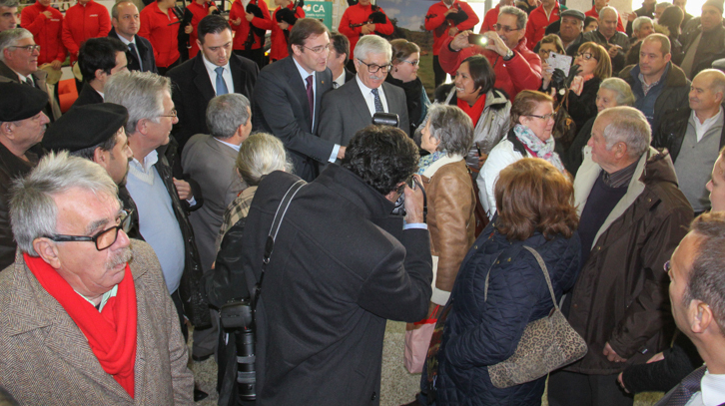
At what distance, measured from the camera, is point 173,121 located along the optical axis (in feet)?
7.83

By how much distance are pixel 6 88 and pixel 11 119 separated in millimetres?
185

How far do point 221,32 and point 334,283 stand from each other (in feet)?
9.76

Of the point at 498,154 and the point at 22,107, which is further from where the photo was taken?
the point at 498,154

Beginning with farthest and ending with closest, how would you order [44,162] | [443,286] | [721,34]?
[721,34] > [443,286] > [44,162]

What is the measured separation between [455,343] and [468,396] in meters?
0.24

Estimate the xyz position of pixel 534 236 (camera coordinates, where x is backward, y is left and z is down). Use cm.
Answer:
(-184, -65, 13)

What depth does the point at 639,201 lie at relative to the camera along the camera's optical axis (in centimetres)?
212

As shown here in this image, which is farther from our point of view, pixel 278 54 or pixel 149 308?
pixel 278 54

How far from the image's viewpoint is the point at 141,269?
1.51 meters

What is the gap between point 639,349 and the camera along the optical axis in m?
2.08

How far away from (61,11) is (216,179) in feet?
20.1

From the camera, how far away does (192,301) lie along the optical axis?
8.14 ft

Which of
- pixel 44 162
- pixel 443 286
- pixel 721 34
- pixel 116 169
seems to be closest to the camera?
pixel 44 162

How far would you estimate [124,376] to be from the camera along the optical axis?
1369mm

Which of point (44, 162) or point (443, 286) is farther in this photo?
point (443, 286)

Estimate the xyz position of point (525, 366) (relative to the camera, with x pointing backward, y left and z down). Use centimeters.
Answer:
(-183, -61, 61)

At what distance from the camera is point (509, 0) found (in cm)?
863

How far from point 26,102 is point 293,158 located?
5.61ft

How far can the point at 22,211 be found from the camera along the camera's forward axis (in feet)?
4.22

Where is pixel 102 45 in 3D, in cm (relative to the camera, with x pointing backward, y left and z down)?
(-323, 176, -106)

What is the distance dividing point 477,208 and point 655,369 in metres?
1.42

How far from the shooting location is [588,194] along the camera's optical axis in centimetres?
255
